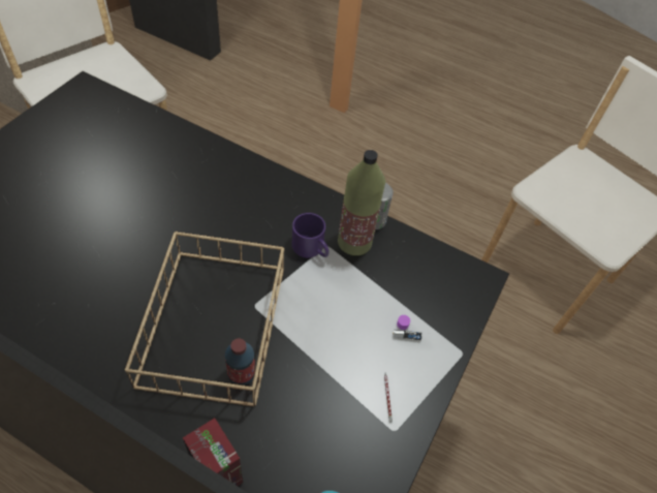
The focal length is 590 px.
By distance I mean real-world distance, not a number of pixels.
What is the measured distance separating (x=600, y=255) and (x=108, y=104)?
63.59 inches

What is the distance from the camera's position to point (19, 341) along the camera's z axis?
1284 mm

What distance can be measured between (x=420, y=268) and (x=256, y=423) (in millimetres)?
559

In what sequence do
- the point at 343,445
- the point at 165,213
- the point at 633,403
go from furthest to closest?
the point at 633,403, the point at 165,213, the point at 343,445

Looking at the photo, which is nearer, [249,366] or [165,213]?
[249,366]

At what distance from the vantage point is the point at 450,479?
6.278 feet

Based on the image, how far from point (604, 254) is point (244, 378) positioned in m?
1.306

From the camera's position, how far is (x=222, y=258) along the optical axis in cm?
144.5

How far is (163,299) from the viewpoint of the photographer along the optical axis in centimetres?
136.5

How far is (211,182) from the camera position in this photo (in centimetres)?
160.1

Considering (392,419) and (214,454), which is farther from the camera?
(392,419)

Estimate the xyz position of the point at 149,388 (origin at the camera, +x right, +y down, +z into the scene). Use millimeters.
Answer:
(-376, 297, 1237)

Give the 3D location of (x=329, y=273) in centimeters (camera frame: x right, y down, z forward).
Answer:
(0.1, 6.6, 145.2)

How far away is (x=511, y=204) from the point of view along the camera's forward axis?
210.3 cm

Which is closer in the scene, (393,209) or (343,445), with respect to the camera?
(343,445)

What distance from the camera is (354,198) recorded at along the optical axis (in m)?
1.329

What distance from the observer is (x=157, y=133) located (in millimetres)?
1697

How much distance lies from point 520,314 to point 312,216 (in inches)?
47.49

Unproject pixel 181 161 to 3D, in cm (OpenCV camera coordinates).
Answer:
(-40.9, -23.6, 163.8)

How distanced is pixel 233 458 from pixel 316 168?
5.994 feet

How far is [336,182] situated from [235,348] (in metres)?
1.581

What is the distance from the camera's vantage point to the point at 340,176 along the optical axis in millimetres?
2681

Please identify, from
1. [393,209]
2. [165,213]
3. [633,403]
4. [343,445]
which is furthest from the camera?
[393,209]
